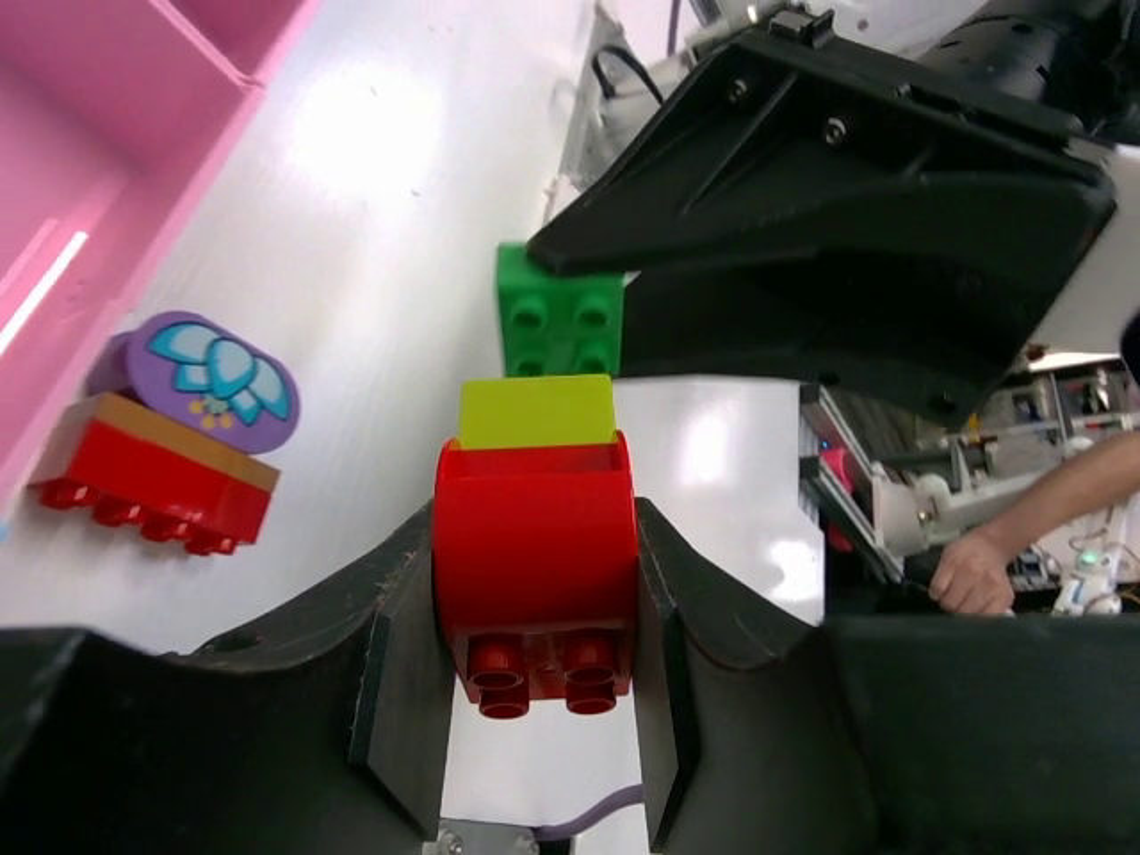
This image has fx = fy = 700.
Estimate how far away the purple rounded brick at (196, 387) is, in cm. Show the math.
Actual size ≈ 3.6 cm
Edges: (183, 423), (220, 328)
Size in the image = √((220 - 183)² + (423 - 328)²) = 102 px
Distance from the camera = focal length · actual size / size in the image = 700 · 3.6 / 102 = 24.7 cm
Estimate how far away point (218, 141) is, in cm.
20.6
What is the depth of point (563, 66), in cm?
53.3
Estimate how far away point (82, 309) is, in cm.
18.8
